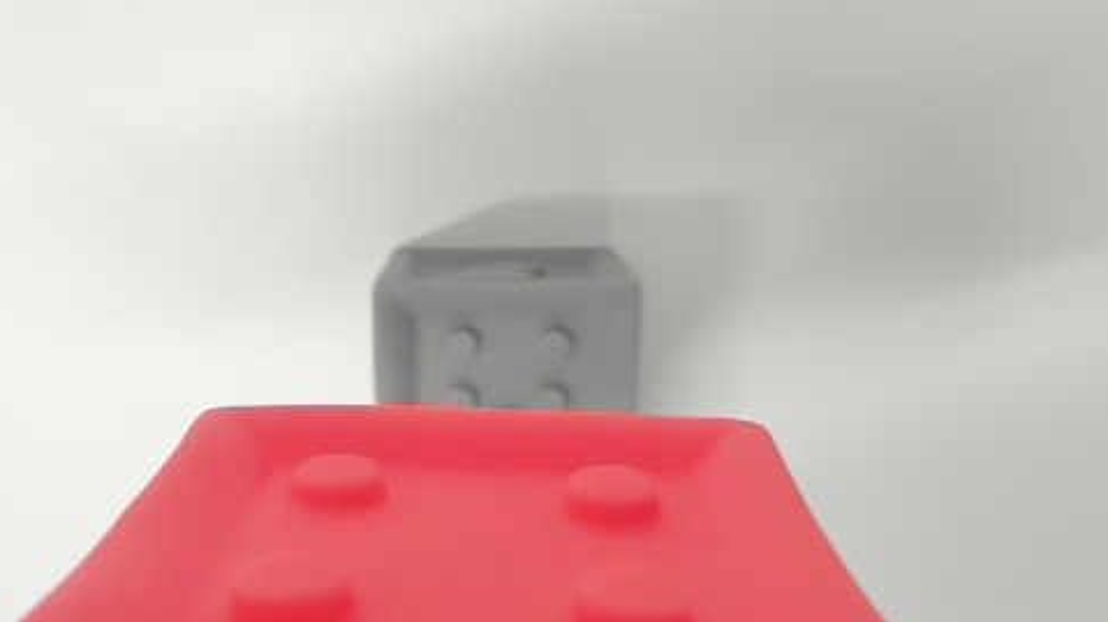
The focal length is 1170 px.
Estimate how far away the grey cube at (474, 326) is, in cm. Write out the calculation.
Physical size ≈ 5.4 cm
Endpoints: (375, 325), (638, 329)
Size in pixels = √((638 − 375)² + (329 − 325)²) = 263 px
Depth = focal length × physical size ÷ size in pixels = 1170 × 5.4 ÷ 263 = 24.0 cm
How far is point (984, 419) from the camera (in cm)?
30.2
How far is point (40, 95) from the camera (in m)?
0.281
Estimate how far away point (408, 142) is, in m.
0.283
